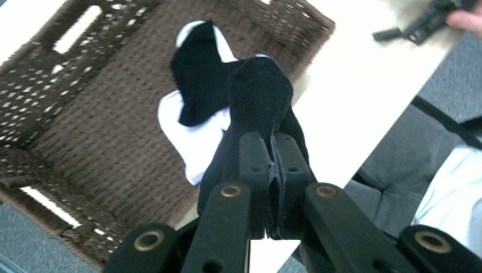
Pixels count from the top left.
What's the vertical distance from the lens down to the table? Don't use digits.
forty centimetres
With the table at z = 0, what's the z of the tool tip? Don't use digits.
twenty-eight centimetres
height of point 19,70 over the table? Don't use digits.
nine centimetres
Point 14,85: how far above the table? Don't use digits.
nine centimetres
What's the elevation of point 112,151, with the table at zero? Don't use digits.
zero centimetres
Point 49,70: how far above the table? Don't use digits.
six centimetres
